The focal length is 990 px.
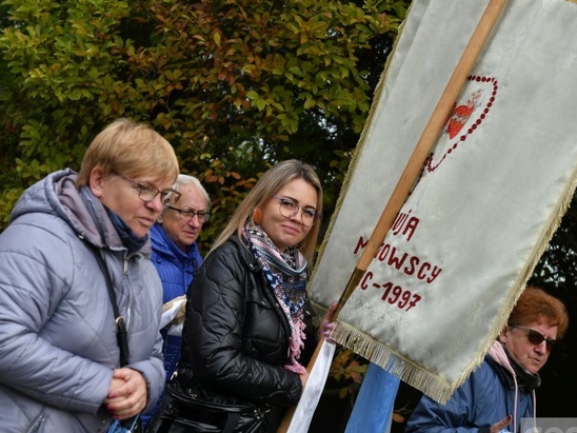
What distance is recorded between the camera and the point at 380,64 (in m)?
6.20

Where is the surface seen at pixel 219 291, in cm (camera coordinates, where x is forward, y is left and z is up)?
(365, 26, -28)

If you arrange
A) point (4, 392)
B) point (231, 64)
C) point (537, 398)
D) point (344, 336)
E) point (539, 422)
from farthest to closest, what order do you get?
point (537, 398), point (231, 64), point (539, 422), point (344, 336), point (4, 392)

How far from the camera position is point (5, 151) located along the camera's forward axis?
655 cm

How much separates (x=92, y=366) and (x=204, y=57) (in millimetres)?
3060

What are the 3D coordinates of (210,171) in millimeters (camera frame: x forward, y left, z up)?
(5434, 433, 250)

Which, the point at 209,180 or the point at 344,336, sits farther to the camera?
the point at 209,180

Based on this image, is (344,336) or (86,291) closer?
(86,291)

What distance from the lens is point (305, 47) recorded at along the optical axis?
17.5 feet

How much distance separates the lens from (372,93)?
6028 millimetres

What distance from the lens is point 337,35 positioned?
553cm

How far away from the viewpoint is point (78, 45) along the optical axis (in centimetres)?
563

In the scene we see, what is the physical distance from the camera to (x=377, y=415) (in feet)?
12.4

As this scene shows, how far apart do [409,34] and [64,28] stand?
256cm

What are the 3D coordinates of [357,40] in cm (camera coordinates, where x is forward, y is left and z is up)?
(543, -38, 97)

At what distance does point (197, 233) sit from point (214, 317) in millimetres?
1148

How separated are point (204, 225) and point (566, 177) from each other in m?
2.78

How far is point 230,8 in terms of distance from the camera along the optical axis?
5.74m

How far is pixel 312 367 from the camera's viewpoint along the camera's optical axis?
3.81 metres

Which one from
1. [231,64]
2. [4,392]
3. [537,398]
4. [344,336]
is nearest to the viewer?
[4,392]

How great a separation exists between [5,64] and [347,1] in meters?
3.18

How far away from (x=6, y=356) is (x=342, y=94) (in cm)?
314

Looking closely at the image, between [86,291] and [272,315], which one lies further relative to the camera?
[272,315]
